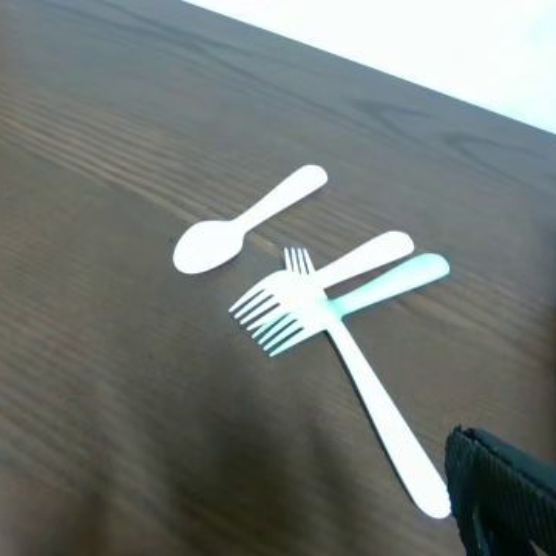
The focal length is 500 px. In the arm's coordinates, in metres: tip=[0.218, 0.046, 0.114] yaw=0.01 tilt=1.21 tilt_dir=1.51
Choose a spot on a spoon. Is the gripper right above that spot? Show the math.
Spoon: at (247, 221)
Going straight down, the gripper lands: below the image
Gap right in the image ≈ 0.051 m
Gap up in the image ≈ 0.215 m
Image right, in the arm's axes = (cos(yaw), sin(yaw)) = (cos(0.01), sin(0.01)) = (1.000, 0.010)
Image up, in the arm's axes = (-sin(yaw), cos(yaw)) = (-0.010, 1.000)
Move = gap right × image right + gap up × image up = 0.051 × (1.000, 0.010) + 0.215 × (-0.010, 1.000) = (0.049, 0.216) m
New position = tip + move = (0.218, 0.046) + (0.049, 0.216) = (0.267, 0.262) m
Distance to move = √(0.049² + 0.216²) = 0.221 m
Lined up (within 0.02 m)? 0.221 ≥ 0.02, so no
